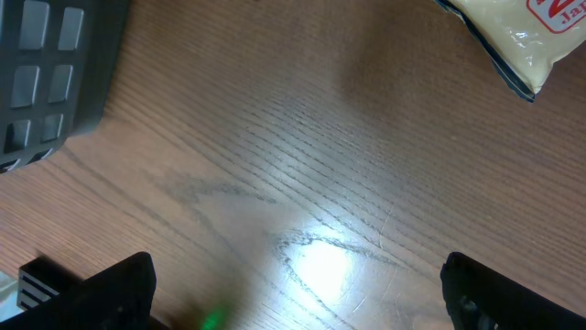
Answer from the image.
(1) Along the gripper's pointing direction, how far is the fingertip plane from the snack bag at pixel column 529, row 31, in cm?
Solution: 7.2 centimeters
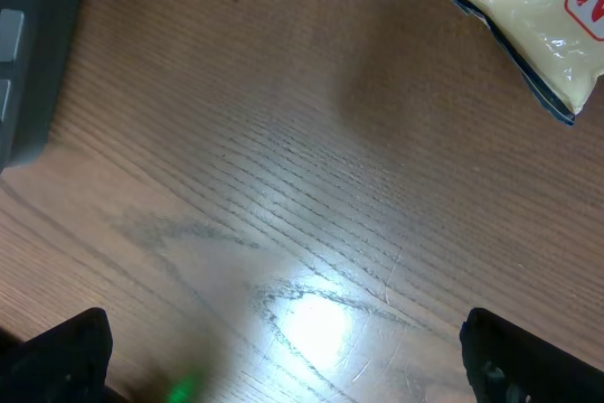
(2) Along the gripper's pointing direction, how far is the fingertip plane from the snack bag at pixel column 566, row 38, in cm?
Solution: 7.2 centimeters
